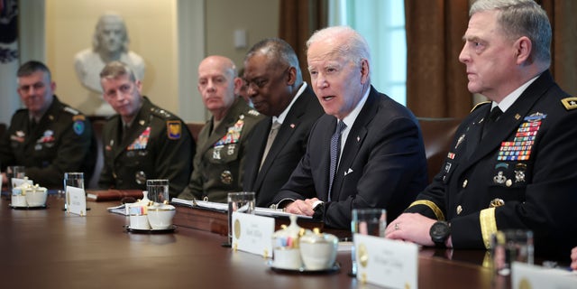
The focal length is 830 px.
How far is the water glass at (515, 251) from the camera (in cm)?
146.2
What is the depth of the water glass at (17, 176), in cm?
447.7
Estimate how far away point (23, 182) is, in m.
4.258
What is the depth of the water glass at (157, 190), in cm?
295.5
